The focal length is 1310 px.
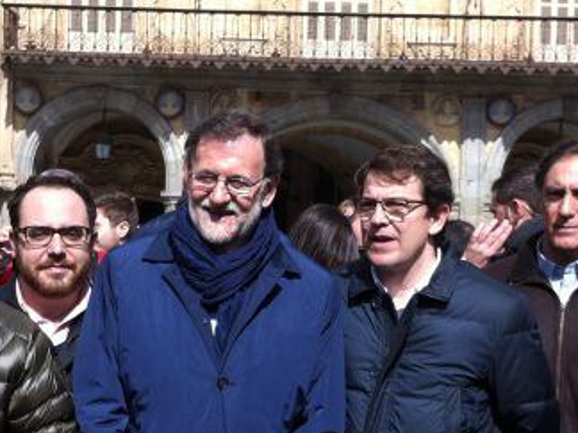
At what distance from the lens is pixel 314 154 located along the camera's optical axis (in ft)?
87.8

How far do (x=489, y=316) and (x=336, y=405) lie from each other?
0.57 metres

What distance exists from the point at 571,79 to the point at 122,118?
809 centimetres

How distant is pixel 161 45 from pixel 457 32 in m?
5.13

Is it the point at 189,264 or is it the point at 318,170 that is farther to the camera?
the point at 318,170

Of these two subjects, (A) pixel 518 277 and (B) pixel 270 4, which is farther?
(B) pixel 270 4

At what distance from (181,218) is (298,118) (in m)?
19.3

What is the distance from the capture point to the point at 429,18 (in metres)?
22.9

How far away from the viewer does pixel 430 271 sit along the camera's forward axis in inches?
159

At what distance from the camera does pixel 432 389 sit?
3749mm

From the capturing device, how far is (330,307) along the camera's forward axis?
3.71 meters

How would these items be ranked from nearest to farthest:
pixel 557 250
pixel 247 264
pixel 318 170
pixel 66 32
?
pixel 247 264
pixel 557 250
pixel 66 32
pixel 318 170

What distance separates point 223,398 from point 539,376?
101 centimetres

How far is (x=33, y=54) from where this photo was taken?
22235 millimetres

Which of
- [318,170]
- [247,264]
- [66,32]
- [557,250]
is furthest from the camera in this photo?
[318,170]

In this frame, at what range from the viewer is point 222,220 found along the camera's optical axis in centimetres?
366

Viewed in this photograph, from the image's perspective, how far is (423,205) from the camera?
4.01m

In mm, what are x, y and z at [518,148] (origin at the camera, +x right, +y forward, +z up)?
(4560, 25988, 1346)

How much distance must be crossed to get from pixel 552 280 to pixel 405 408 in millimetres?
1055

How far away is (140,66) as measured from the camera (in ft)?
73.5

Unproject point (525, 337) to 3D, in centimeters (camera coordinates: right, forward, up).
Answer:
(71, 388, -36)

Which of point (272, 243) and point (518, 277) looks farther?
point (518, 277)

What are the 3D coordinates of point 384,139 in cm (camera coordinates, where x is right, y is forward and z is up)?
(172, 2353, 137)
